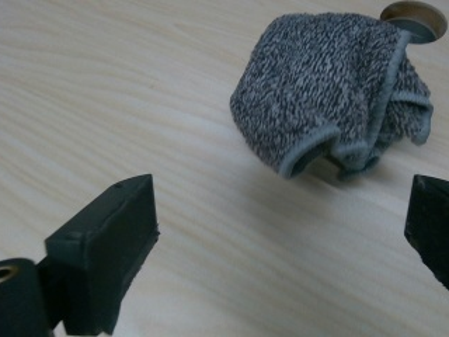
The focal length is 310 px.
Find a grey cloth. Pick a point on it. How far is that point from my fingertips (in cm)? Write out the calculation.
Where the fingertips would meet: at (279, 186), depth ≈ 11.2 cm
Grey cloth: at (330, 97), depth ≈ 13.2 cm
Forward = object depth - fingertip depth = 13.2 - 11.2 = 2.0 cm
Right of the fingertips ≈ 2.4 cm
Down from the fingertips ≈ -3.7 cm
Total distance = √(forward² + right² + down²) = √(2.0² + 2.4² + (-3.7)²) = 4.8 cm
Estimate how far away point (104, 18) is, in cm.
26.4
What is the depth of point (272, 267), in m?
0.164
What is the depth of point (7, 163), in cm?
20.5
